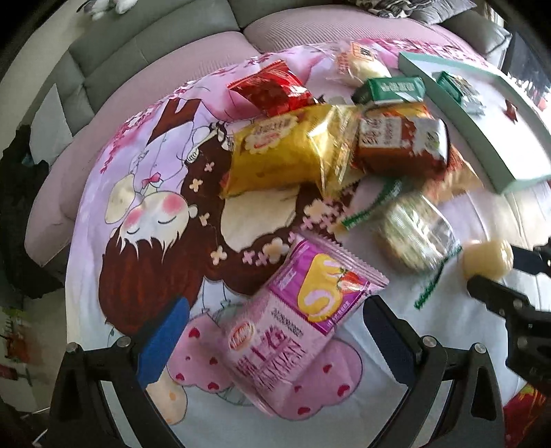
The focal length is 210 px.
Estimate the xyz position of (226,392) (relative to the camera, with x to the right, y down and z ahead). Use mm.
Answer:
(-34, 117, 110)

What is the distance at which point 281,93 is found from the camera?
0.169m

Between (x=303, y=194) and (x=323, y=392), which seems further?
(x=303, y=194)

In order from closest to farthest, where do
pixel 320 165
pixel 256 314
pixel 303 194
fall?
pixel 256 314
pixel 320 165
pixel 303 194

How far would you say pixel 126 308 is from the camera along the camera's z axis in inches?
5.84

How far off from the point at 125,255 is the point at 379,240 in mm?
226

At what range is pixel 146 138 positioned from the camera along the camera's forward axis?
0.813 ft

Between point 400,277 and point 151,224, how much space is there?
0.215 metres

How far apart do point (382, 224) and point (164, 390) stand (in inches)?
8.17

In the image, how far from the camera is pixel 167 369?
122 millimetres

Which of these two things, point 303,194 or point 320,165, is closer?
point 320,165

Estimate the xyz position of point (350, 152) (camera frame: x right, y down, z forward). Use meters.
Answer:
(0.048, -0.047, 0.126)

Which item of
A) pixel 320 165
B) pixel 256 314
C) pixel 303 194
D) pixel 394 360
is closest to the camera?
pixel 394 360

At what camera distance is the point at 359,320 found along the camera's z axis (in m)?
0.117

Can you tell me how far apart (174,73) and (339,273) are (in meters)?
0.612

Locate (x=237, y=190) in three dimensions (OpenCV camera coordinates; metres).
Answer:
(-0.031, -0.028, 0.172)

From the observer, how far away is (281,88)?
6.55 inches

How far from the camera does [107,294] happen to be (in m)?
0.159

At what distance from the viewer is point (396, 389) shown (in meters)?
0.088

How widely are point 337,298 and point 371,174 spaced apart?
0.106 m

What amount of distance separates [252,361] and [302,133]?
129mm

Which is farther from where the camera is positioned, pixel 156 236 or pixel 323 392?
pixel 156 236

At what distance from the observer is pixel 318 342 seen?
90 millimetres
